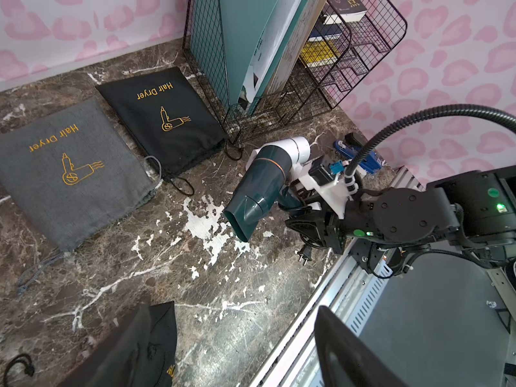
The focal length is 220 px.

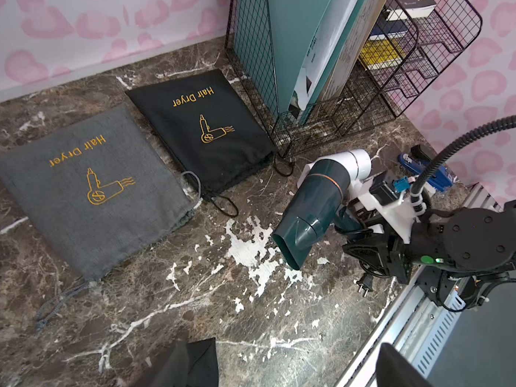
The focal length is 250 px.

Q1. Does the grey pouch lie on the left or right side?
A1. left

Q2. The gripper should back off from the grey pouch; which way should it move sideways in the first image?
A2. right

